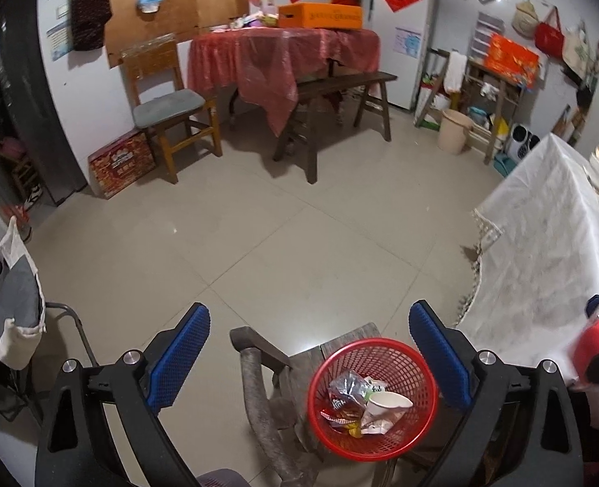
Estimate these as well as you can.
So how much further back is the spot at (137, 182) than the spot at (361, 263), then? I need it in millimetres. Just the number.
345

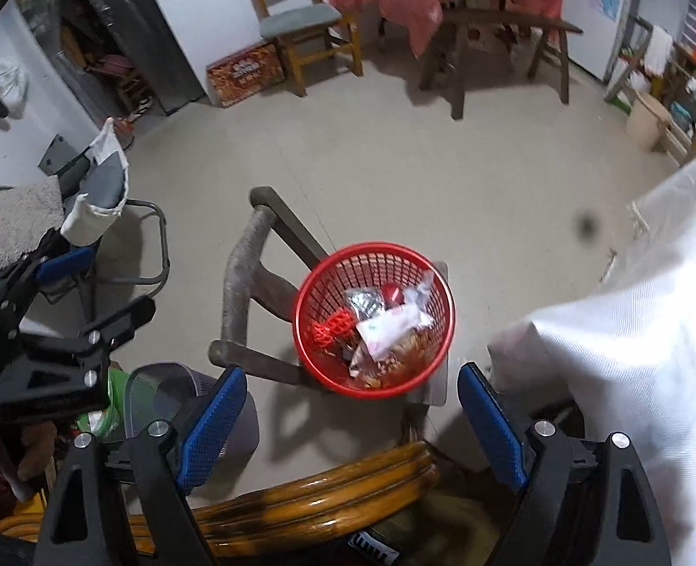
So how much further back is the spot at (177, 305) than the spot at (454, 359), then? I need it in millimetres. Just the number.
198

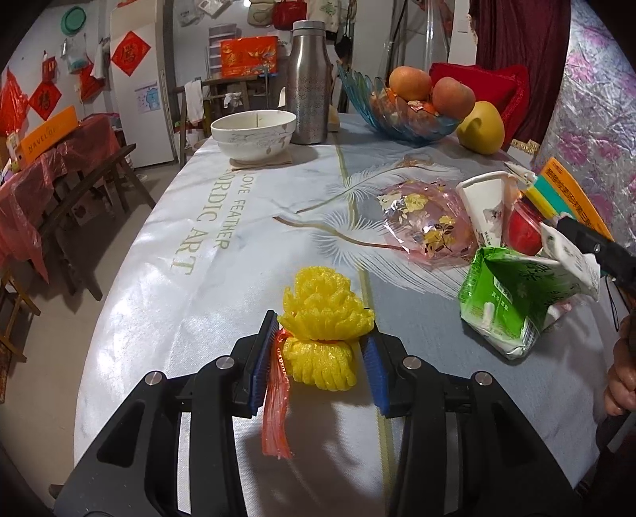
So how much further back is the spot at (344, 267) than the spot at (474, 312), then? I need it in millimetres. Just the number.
48

